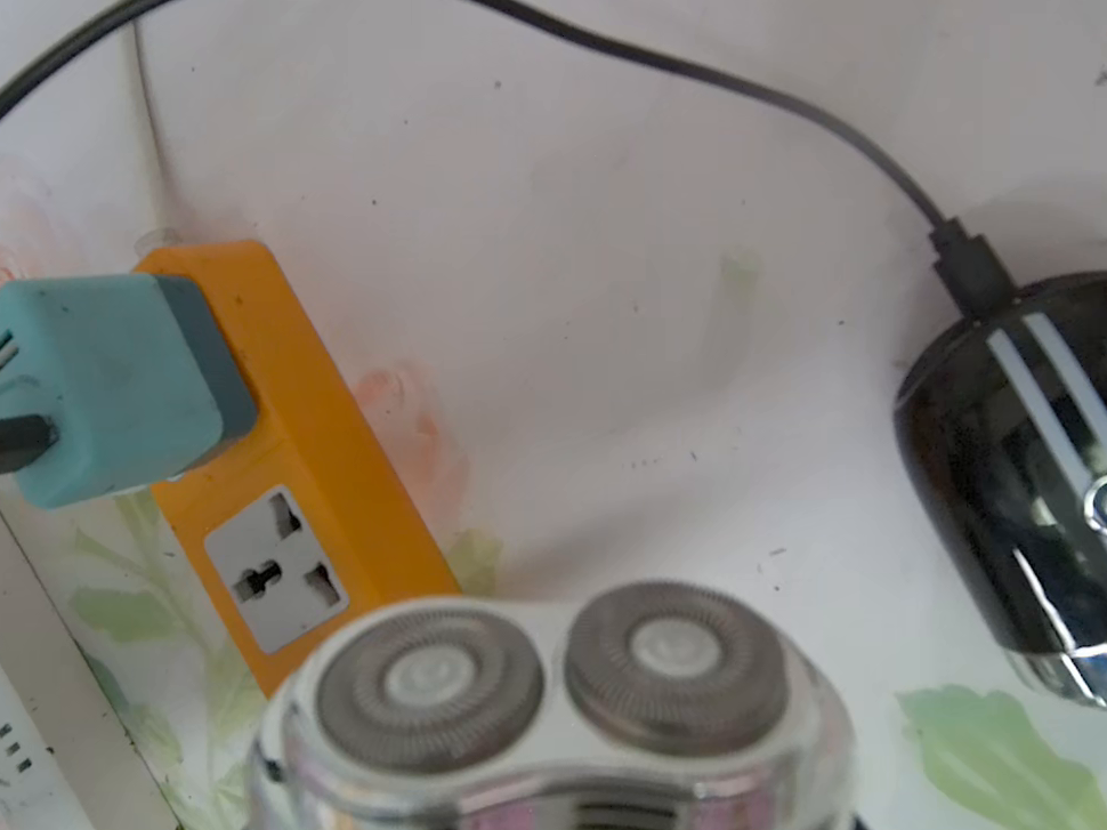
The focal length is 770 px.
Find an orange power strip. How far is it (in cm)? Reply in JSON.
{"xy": [293, 518], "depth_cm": 19.7}
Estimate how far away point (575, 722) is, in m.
0.067
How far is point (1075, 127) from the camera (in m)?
0.152
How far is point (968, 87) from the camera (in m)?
0.157
